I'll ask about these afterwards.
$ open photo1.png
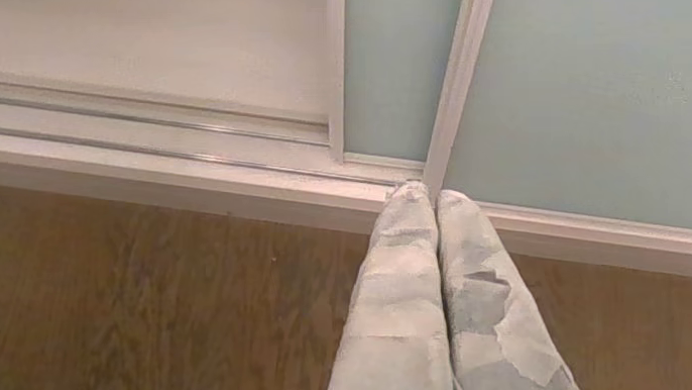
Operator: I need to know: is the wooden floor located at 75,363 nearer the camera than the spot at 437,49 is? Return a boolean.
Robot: False
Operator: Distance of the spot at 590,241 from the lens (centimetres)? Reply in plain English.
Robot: Maybe 75.0 cm.
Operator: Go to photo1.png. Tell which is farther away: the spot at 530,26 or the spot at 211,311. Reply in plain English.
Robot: That would be the spot at 211,311.
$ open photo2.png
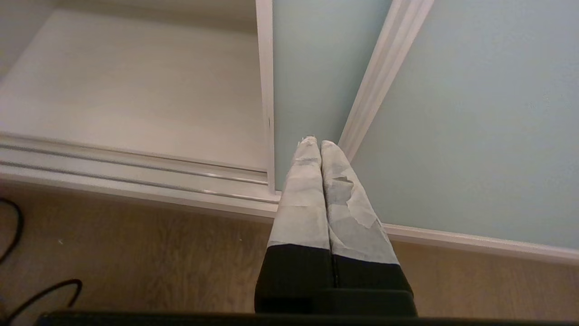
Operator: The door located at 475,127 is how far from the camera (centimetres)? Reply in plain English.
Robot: That's 32.3 cm.
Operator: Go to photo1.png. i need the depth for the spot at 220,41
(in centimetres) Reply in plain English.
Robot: Looks like 81.9 cm.
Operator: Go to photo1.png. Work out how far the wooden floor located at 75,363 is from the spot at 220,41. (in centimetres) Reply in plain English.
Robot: About 41.3 cm, straight-line.
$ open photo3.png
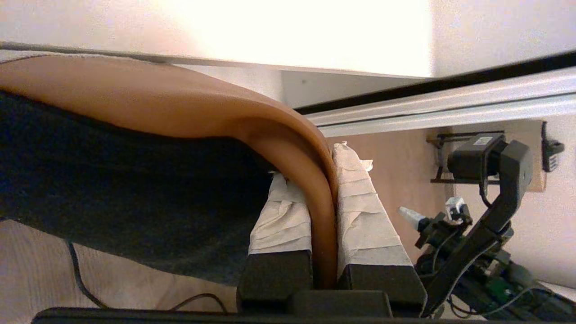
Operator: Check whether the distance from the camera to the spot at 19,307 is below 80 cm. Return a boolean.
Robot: True
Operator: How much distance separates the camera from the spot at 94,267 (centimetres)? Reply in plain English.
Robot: Roughly 62.5 cm.
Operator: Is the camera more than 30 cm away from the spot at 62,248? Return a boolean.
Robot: True
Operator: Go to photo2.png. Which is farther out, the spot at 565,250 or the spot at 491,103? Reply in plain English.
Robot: It would be the spot at 565,250.
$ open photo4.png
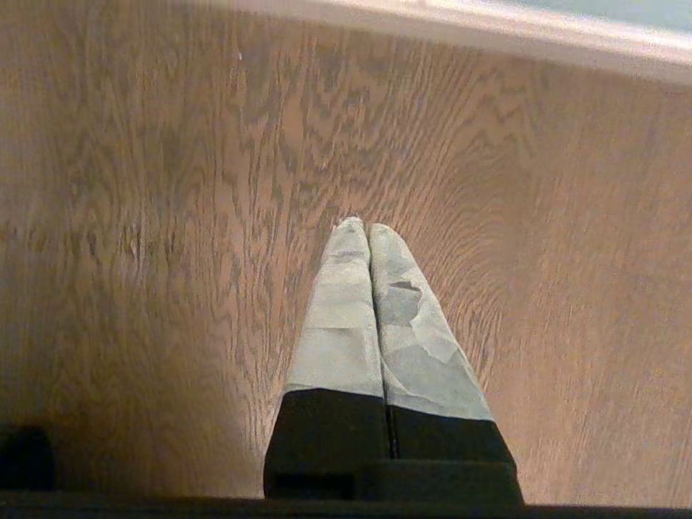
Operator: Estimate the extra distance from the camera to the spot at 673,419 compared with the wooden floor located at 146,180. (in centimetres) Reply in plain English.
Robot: Approximately 10.9 cm.
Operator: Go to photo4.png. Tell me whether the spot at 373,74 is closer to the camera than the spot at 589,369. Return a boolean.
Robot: True
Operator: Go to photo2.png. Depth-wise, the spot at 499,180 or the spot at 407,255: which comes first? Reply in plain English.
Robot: The spot at 499,180 sits closer.
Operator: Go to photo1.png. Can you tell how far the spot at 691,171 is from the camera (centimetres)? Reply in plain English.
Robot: Roughly 62.6 cm.
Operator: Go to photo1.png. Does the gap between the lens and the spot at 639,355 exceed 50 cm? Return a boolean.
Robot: True
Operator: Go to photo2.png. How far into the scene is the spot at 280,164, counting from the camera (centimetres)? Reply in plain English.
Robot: About 51.4 cm.
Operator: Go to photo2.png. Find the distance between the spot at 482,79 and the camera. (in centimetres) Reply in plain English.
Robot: Estimated at 26.0 cm.
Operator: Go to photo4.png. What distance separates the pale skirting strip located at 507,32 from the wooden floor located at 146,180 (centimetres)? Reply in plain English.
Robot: It's about 42.9 cm.
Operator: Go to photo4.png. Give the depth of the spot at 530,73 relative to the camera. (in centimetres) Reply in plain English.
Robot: Close to 52.7 cm.
